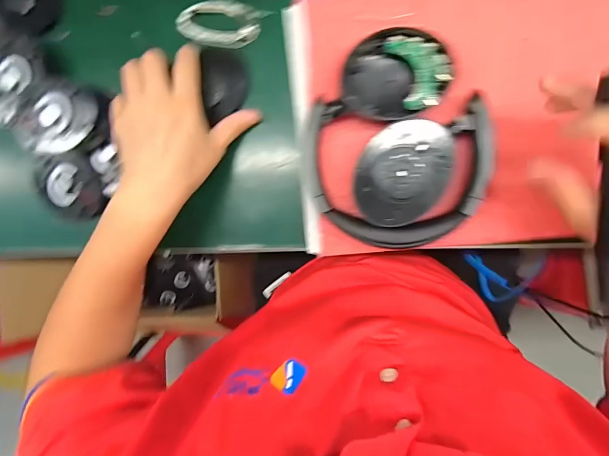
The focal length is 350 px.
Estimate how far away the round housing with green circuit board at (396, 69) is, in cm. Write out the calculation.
Endpoints: (341, 74), (453, 74)
Real size ≈ 9.3 cm
Size in the image = 453 - 341 = 112 px
Distance = focal length * real size / size in the image = 350 * 9.3 / 112 = 29.1 cm
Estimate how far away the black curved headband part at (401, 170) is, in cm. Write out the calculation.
Endpoints: (303, 170), (494, 170)
Real size ≈ 16.0 cm
Size in the image = 494 - 303 = 191 px
Distance = focal length * real size / size in the image = 350 * 16.0 / 191 = 29.3 cm
